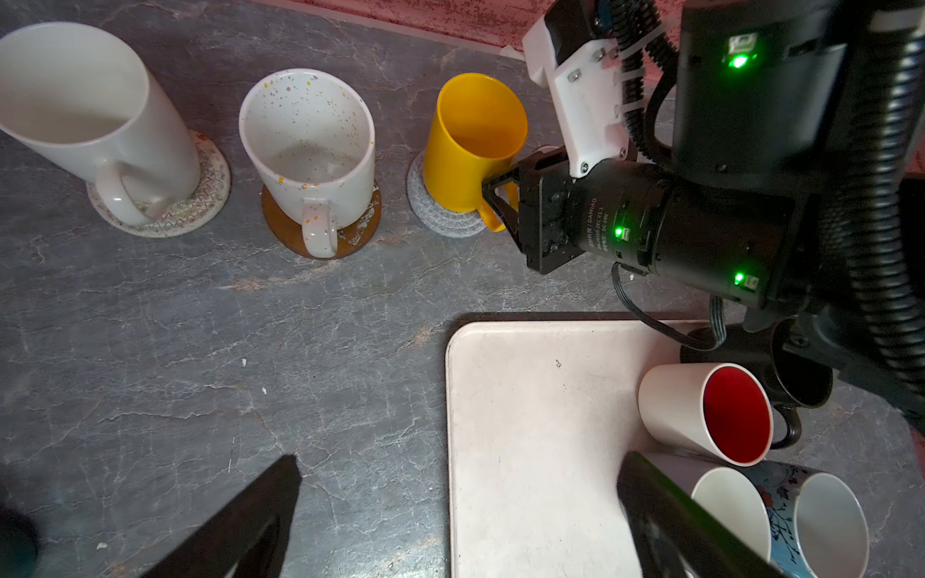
closer object to fingertips the brown disc at (355, 235) vs the plain white cup at (75, 100): The brown disc.
the speckled white cup at (308, 140) from fingertips, gripper axes: 140 mm left, 65 mm up, 265 mm forward.
hand lateral shift for the grey woven coaster at (435, 216): 25 mm left.
the beige woven coaster at (200, 200) offset from gripper (L/R): 235 mm left.
wrist-cam vertical offset from the gripper axis to the beige woven coaster at (200, 200): 20 mm up.
forward gap from fingertips along the approach axis to the beige woven coaster at (200, 200): 236 mm.
